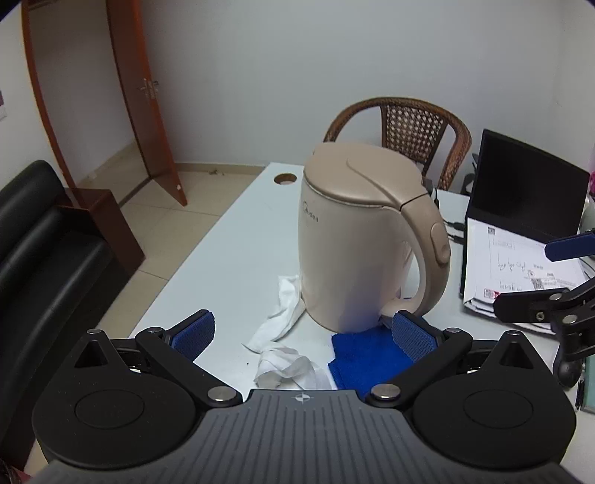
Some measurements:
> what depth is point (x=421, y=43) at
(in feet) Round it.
4 feet
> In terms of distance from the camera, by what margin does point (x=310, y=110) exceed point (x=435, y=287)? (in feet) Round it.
5 feet
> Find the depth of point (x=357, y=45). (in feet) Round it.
4 feet
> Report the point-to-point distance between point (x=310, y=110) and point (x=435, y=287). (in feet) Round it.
6 feet
